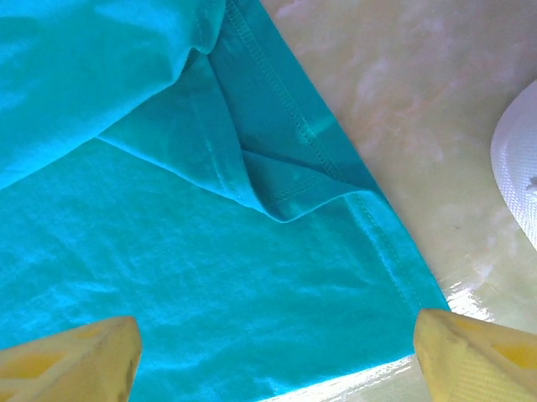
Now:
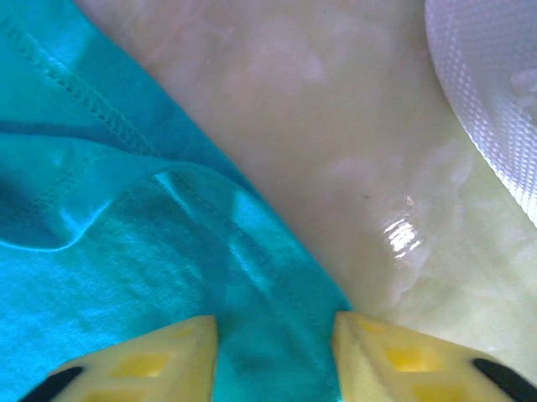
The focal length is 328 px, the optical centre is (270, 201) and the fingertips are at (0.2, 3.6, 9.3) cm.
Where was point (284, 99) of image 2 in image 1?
[420, 167]
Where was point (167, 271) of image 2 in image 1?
[333, 248]
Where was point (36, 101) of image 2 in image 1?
[292, 147]
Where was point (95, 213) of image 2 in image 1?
[315, 207]
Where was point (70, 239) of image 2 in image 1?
[291, 218]
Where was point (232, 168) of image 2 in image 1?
[385, 197]
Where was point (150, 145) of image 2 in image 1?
[343, 178]
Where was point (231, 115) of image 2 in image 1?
[389, 170]
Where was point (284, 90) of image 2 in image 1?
[421, 162]
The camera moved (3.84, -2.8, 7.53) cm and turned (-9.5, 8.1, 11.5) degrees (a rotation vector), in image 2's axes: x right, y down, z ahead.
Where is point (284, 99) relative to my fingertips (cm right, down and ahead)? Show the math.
Same point in image 1: (420, 167)
Lens distortion: small
Without the rotation = (420, 167) rotated by (9.5, -8.1, -11.5) degrees = (357, 89)
Disparity in x = 357 - 284 = 73 px
Pixels from centre = 357 - 270 = 87 px
Depth = (focal length * move right - pixels from centre * move ahead) / disparity = (328 * 3.84 - 87 * 7.53) / 73 = (1259.52 - 655.11) / 73 = 604.41 / 73 = 8.3 cm
Right of the camera = (x - centre x) * depth / focal length = (284 - 270) * 8.3 / 328 = 0.4 cm
Down from the camera = (y - centre y) * depth / focal length = (99 - 201) * 8.3 / 328 = -2.6 cm
From the fingertips = (right, down, depth) - fingertips = (0.4, -2.6, 8.3) - (0.2, 3.6, 9.3) = (0.2, -6.2, -1.0) cm
If I closed now, would that point be between the fingertips? no
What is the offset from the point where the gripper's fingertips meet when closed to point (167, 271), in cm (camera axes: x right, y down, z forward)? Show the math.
Same point in image 1: (333, 248)
Lens distortion: small
Without the rotation = (333, 248) rotated by (9.5, -8.1, -11.5) degrees = (288, 185)
Disparity in x = 288 - 167 = 121 px
Pixels from centre = 288 - 270 = 18 px
Depth = (focal length * move right - pixels from centre * move ahead) / disparity = (328 * 3.84 - 18 * 7.53) / 121 = (1259.52 - 135.54) / 121 = 1123.98 / 121 = 9.3 cm
Right of the camera = (x - centre x) * depth / focal length = (167 - 270) * 9.3 / 328 = -2.9 cm
Down from the camera = (y - centre y) * depth / focal length = (271 - 201) * 9.3 / 328 = 2.0 cm
From the fingertips = (right, down, depth) - fingertips = (-2.9, 2.0, 9.3) - (0.2, 3.6, 9.3) = (-3.1, -1.6, 0.0) cm
If I closed now, would that point be between the fingertips? maybe
